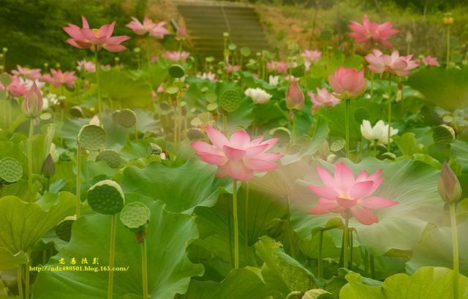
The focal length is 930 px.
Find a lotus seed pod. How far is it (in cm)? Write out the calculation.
Location: (106, 197)
Opposite edges: (88, 191), (124, 203)
Size in the image = √((124 − 88)² + (203 − 191)²) = 38 px
True size ≈ 9.2 cm
Depth = focal length × true size / size in the image = 930 × 9.2 / 38 = 225.2 cm
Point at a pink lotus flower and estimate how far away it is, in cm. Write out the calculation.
Location: (237, 154)
Opposite edges: (191, 145), (279, 158)
Size in the image = √((279 − 191)² + (158 − 145)²) = 89 px
True size ≈ 23.6 cm
Depth = focal length × true size / size in the image = 930 × 23.6 / 89 = 246.6 cm
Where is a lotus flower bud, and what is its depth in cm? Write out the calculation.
Location: (449, 185)
Opposite edges: (444, 162), (452, 202)
Size in the image = √((452 − 444)² + (202 − 162)²) = 41 px
True size ≈ 9.7 cm
Depth = focal length × true size / size in the image = 930 × 9.7 / 41 = 220.0 cm
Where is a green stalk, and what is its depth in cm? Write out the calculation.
Location: (235, 226)
Opposite edges: (234, 180), (237, 268)
Size in the image = √((237 − 234)² + (268 − 180)²) = 88 px
True size ≈ 24.9 cm
Depth = focal length × true size / size in the image = 930 × 24.9 / 88 = 263.1 cm
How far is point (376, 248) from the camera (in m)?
2.511
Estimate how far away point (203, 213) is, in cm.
291.8
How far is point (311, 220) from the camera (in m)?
2.733
